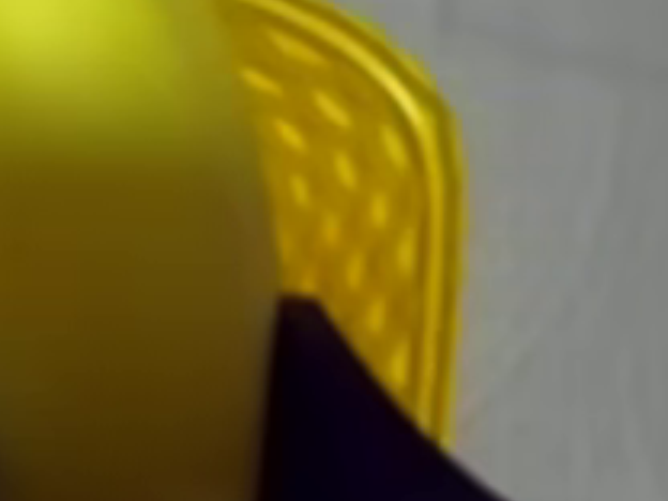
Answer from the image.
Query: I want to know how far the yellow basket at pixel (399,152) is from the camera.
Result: I'd estimate 33.7cm.
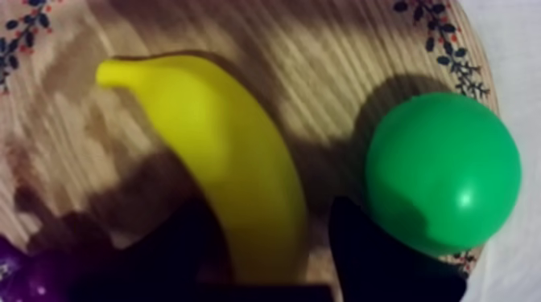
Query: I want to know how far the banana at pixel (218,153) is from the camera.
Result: I'd estimate 9.6cm.
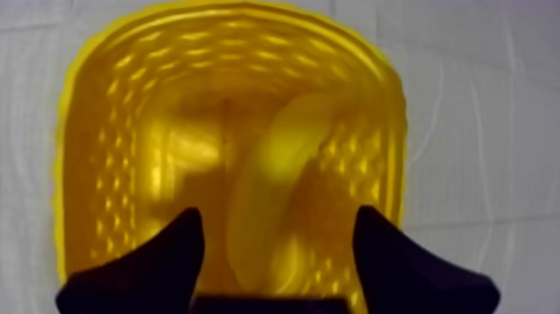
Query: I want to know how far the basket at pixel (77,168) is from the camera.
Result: I'd estimate 14.9cm.
